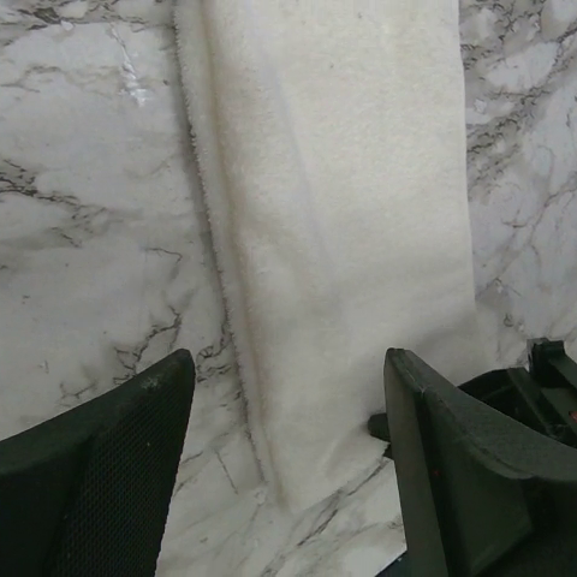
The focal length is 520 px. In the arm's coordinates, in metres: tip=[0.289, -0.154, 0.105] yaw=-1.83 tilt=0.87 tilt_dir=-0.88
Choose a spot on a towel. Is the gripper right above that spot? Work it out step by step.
Towel: pixel (325, 78)
Spot straight below the gripper: (169, 302)
Offset right in the image: about 0.072 m
Offset up in the image: about 0.097 m
Image right, in the arm's axes = (cos(yaw), sin(yaw)) = (cos(-1.83), sin(-1.83)) = (-0.256, -0.967)
Image up, in the arm's axes = (-sin(yaw), cos(yaw)) = (0.967, -0.256)
Move = offset right * image right + offset up * image up = 0.072 * (-0.256, -0.967) + 0.097 * (0.967, -0.256) = (0.075, -0.094) m
Goal = tip + move = (0.289, -0.154) + (0.075, -0.094) = (0.364, -0.248) m
Length of the move = sqrt(0.075^2 + (-0.094)^2) = 0.120 m
Lined up (within 0.02 m)? 0.120 >= 0.02, so no
